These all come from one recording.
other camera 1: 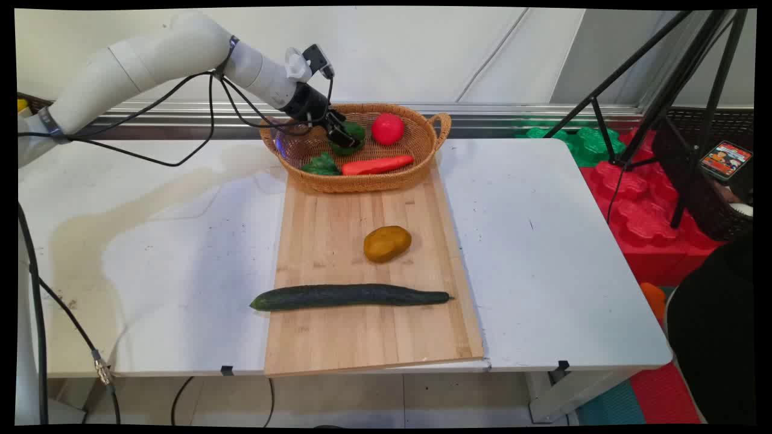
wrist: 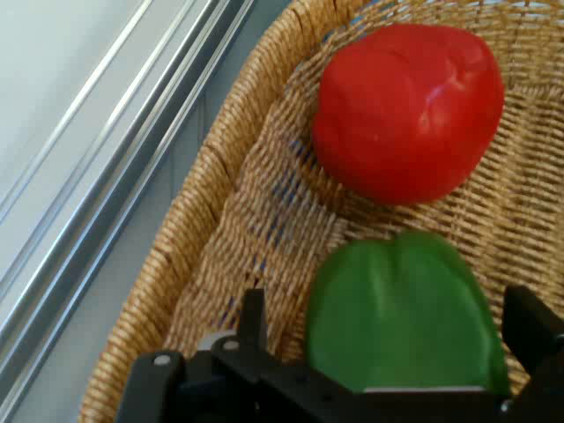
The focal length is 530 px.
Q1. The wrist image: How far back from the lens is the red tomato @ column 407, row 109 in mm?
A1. 198 mm

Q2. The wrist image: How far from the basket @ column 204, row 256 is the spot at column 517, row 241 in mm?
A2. 138 mm

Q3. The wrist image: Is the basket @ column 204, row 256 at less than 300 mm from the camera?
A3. yes

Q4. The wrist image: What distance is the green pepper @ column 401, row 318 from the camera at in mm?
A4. 169 mm

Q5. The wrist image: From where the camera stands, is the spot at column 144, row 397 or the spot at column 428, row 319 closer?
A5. the spot at column 144, row 397

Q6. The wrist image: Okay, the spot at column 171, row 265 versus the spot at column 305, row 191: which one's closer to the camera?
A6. the spot at column 171, row 265

